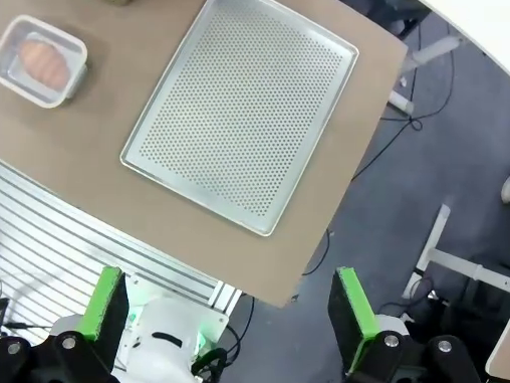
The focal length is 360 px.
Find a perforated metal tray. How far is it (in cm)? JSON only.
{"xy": [242, 100], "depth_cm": 65.1}
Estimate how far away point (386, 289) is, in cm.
163.2
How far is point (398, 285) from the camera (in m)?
1.636
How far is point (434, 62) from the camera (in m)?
1.628
